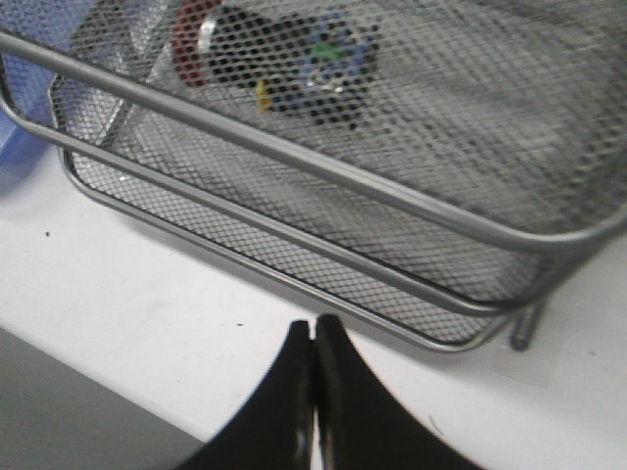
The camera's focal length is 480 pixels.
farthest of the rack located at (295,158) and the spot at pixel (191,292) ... The spot at pixel (191,292).
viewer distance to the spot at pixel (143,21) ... 10.1 in.
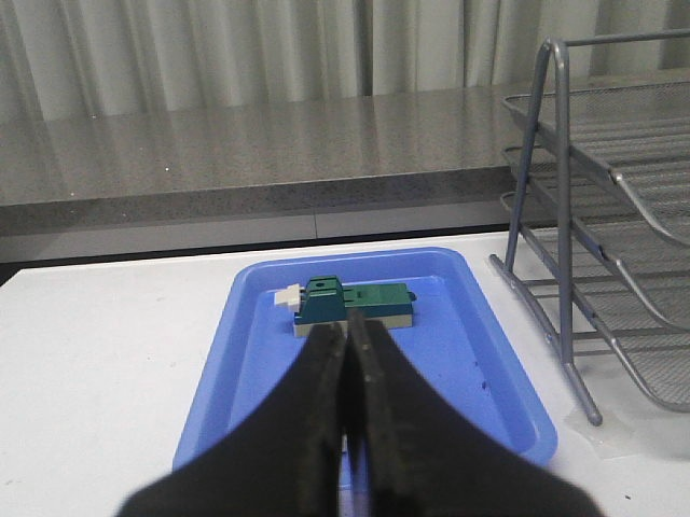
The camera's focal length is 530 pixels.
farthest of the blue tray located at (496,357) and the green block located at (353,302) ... The green block.
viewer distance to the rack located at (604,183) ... 14.8 in.
